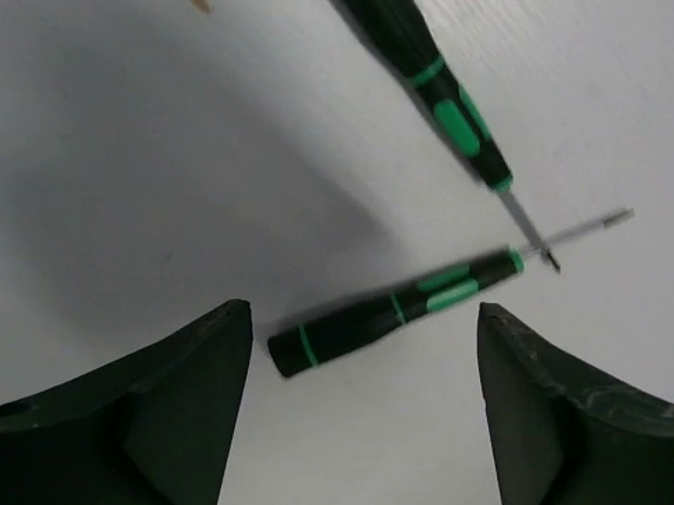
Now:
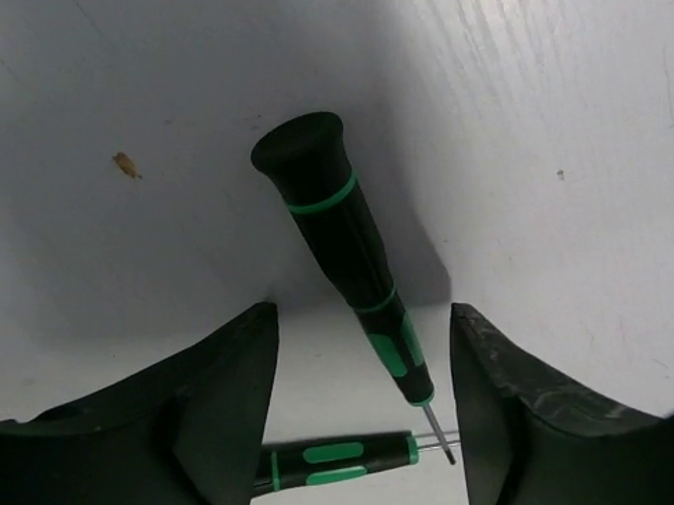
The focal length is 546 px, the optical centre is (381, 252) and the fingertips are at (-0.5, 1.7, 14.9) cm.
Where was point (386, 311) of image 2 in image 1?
[441, 76]
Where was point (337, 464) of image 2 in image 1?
[450, 284]
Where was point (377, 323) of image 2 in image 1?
[436, 88]
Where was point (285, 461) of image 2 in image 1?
[404, 297]
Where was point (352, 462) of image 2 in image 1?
[463, 280]
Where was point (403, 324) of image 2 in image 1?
[461, 94]
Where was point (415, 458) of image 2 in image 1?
[521, 266]
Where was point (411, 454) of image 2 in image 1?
[516, 262]
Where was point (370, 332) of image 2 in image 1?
[433, 106]
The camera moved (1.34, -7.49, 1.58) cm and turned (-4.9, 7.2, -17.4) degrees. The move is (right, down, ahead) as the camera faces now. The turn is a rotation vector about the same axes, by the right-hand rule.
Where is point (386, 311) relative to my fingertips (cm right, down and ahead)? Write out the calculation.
Match in image 1: (441, 76)
Lens distortion: small
Without the rotation = (441, 76) rotated by (4.9, -7.2, 17.4) degrees = (432, 42)
Disparity in y = 42 - 311 = -269 px
Pixels from centre = 42 - 252 = -210 px
Depth = (focal length · move down - pixels from centre · move ahead) / disparity = (546 · (-7.49) - (-210) · 1.58) / (-269) = (-4089.54 - (-331.8)) / (-269) = -3757.74 / (-269) = 14.0 cm
Right of the camera = (x - centre x) · depth / focal length = (386 - 381) · 14.0 / 546 = 0.1 cm
Down from the camera = (y - centre y) · depth / focal length = (311 - 252) · 14.0 / 546 = 1.5 cm
Offset = (right, down, depth) - fingertips = (0.1, 1.5, 14.0) - (-0.5, 1.7, 14.9) = (0.6, -0.2, -0.9) cm
If I closed now, would that point be between the fingertips? yes
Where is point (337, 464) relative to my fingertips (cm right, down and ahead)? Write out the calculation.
Match in image 1: (450, 284)
Lens distortion: small
Without the rotation = (450, 284) rotated by (4.9, -7.2, 17.4) degrees = (376, 247)
Disparity in y = 247 - 464 = -217 px
Pixels from centre = 247 - 252 = -5 px
Depth = (focal length · move down - pixels from centre · move ahead) / disparity = (546 · (-7.49) - (-5) · 1.58) / (-217) = (-4089.54 - (-7.9)) / (-217) = -4081.64 / (-217) = 18.8 cm
Right of the camera = (x - centre x) · depth / focal length = (337 - 381) · 18.8 / 546 = -1.5 cm
Down from the camera = (y - centre y) · depth / focal length = (464 - 252) · 18.8 / 546 = 7.3 cm
Offset = (right, down, depth) - fingertips = (-1.5, 7.3, 18.8) - (-0.5, 1.7, 14.9) = (-1.0, 5.6, 3.9) cm
If I closed now, would that point be between the fingertips? no
